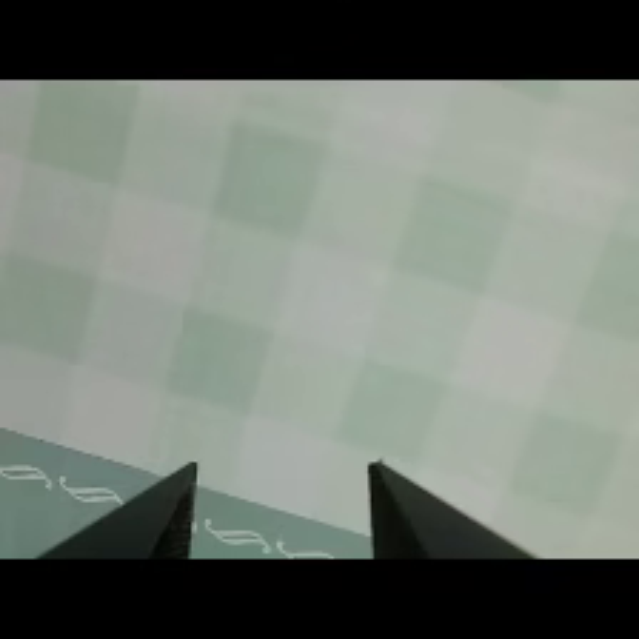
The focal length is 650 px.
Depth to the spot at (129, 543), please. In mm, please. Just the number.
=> 138
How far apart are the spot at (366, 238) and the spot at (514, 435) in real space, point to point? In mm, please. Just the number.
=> 109
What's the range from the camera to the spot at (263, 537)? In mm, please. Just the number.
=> 307
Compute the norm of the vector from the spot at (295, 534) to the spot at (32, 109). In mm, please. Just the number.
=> 218
